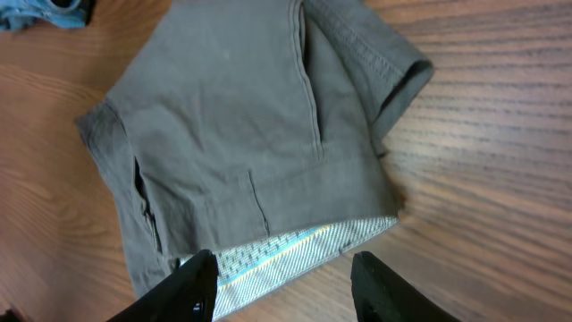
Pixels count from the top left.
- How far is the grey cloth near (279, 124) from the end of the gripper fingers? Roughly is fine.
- ~13 cm.
